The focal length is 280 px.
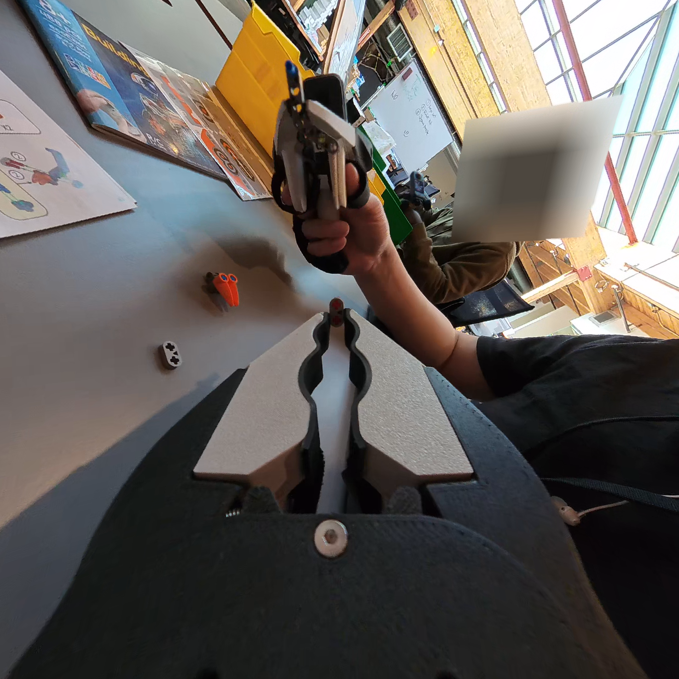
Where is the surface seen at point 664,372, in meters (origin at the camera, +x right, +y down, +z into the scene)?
(0.307, 0.031, 0.269)

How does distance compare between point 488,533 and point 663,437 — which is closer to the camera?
point 488,533

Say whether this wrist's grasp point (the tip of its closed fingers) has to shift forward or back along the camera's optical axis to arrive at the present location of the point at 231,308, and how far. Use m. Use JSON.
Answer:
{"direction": "forward", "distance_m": 0.062}

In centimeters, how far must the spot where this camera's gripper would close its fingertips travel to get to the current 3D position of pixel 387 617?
12.4

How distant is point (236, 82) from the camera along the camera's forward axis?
0.392 m

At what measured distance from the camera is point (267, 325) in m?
0.240

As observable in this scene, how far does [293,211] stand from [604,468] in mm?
346

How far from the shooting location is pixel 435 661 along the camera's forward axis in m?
0.038

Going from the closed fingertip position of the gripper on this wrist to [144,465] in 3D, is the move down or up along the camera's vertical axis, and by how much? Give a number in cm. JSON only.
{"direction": "down", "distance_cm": 4.4}

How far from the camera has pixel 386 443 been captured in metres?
0.071

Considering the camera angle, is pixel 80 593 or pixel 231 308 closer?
pixel 80 593

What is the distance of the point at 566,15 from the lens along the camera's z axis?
427.5 centimetres

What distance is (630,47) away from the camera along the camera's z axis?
4499 millimetres

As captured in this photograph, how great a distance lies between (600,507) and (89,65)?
19.56 inches

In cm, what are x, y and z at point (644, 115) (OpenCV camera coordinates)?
(512.6, -375.9, 478.7)

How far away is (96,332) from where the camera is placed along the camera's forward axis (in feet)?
0.441

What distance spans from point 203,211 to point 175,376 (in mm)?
161

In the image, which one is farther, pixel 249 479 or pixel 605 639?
pixel 249 479

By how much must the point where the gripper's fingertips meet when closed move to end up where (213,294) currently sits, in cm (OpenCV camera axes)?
(-9.1, -1.9, 5.5)

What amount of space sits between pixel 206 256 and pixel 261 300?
5.4 centimetres

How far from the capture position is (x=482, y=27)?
4.377 m

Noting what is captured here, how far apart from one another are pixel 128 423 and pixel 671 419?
1.247 ft

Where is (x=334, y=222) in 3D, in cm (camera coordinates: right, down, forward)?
(-0.5, -11.1, 27.1)

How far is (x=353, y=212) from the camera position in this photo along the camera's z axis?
28.3 centimetres

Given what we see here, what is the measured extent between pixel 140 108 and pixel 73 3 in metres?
0.103

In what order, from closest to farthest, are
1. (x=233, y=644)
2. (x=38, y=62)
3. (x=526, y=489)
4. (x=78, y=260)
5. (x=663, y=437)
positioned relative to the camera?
(x=233, y=644) → (x=526, y=489) → (x=78, y=260) → (x=38, y=62) → (x=663, y=437)

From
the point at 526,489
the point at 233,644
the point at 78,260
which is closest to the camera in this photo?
the point at 233,644
